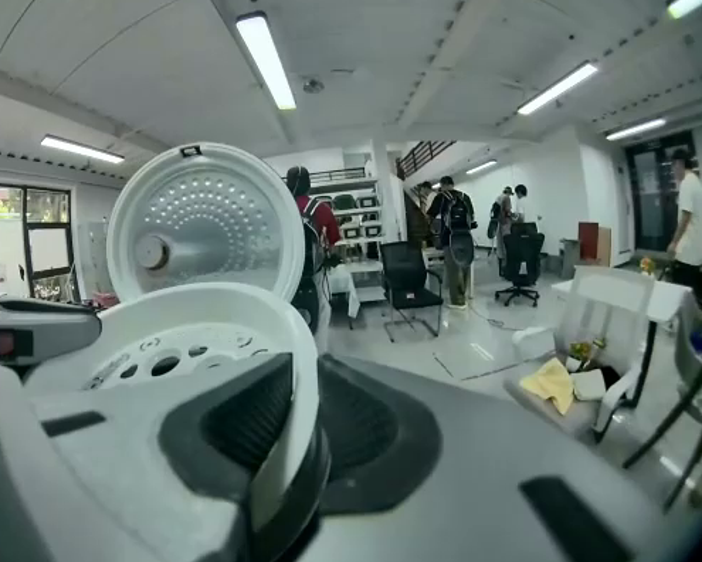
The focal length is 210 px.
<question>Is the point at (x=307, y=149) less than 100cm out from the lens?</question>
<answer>Nope</answer>
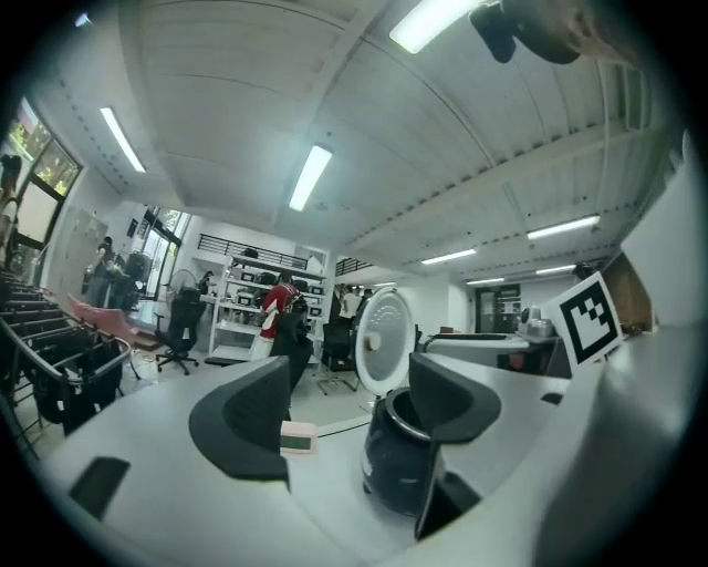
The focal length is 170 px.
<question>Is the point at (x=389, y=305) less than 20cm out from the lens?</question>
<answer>Nope</answer>
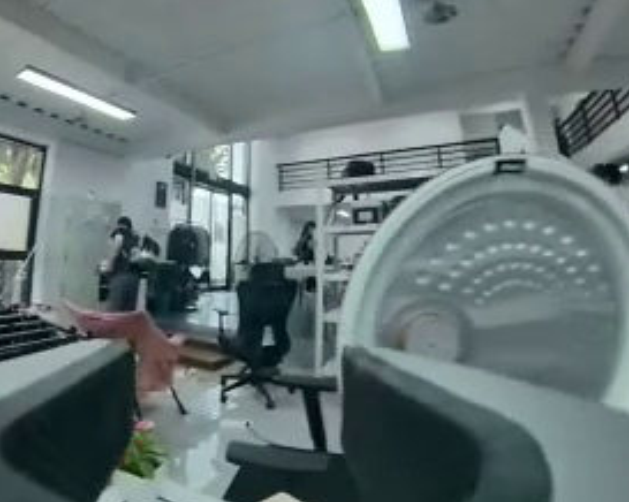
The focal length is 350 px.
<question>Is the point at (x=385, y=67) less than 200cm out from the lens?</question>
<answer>Nope</answer>
